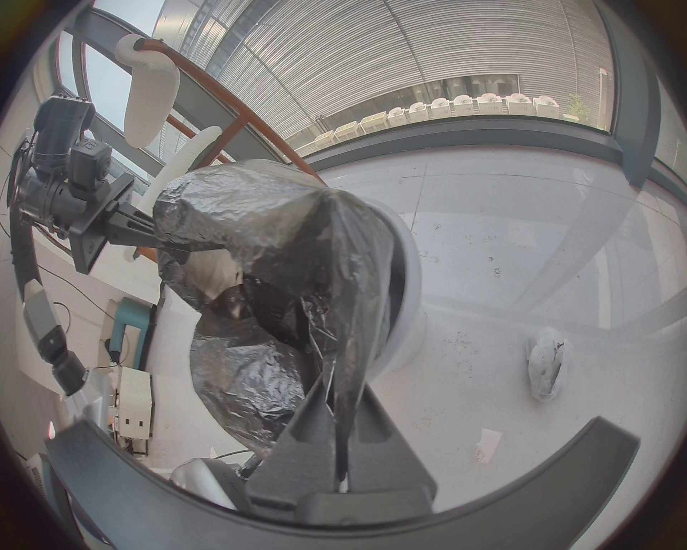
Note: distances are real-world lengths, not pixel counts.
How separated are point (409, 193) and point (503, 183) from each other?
0.248m

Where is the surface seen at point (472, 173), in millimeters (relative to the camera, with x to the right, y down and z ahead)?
(339, -267, 387)

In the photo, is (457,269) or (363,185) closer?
(457,269)

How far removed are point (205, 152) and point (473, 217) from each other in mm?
648

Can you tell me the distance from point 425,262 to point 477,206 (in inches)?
7.33

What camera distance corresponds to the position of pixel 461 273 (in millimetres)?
326

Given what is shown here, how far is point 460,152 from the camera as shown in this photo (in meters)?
0.431

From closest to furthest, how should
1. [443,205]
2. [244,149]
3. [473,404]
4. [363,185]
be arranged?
[473,404] < [443,205] < [363,185] < [244,149]

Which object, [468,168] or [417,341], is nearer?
[417,341]

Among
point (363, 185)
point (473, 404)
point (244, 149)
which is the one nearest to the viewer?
point (473, 404)

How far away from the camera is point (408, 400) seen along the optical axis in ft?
0.928

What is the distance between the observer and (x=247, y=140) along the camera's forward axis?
73.7 cm

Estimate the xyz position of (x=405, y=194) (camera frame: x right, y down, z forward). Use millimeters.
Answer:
(172, -224, 477)

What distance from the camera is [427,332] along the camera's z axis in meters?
0.317

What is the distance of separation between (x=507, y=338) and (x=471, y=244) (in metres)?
0.193

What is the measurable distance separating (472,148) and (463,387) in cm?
61.2

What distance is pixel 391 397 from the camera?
0.299m

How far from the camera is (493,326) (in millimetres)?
259

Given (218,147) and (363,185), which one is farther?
(363,185)

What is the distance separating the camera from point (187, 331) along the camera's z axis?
0.934 m

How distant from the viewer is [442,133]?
0.433 meters

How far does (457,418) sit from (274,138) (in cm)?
71.8

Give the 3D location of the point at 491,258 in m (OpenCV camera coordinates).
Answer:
(0.287, -0.033, 0.301)
